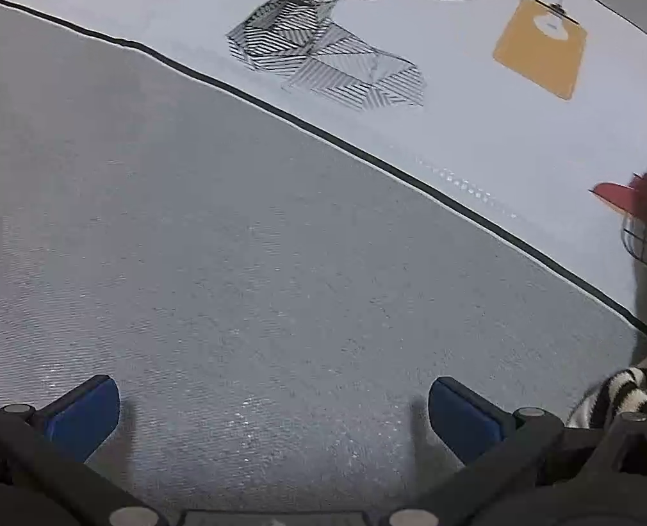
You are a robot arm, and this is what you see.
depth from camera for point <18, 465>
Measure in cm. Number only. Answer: 6.7
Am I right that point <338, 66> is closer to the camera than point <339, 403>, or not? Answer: no
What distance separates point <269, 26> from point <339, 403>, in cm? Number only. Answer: 22.9
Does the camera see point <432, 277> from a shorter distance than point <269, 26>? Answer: yes
